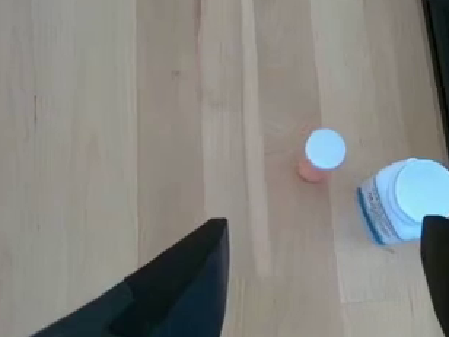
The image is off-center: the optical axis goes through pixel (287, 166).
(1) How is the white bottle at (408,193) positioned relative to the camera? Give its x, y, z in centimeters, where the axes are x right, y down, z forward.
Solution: (7.1, 1.8, 28.1)
